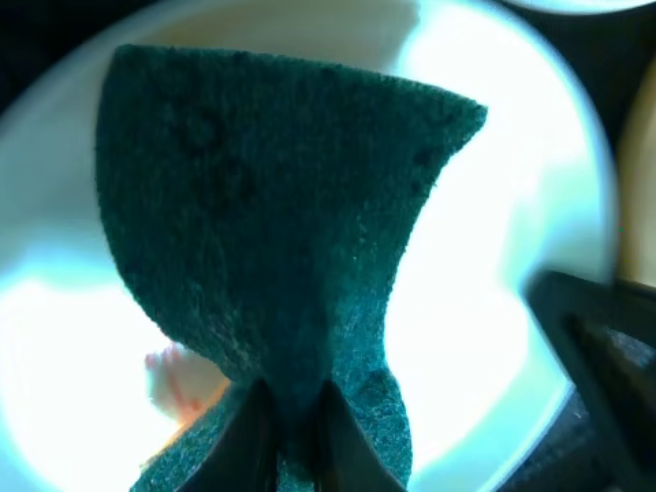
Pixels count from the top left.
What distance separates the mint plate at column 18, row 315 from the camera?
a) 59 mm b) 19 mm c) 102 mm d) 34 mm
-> c
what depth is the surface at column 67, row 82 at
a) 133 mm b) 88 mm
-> b
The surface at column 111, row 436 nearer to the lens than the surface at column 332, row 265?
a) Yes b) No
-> b
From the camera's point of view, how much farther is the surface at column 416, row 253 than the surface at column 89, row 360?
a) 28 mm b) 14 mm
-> a
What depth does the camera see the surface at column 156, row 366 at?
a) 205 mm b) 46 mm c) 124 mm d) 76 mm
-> c
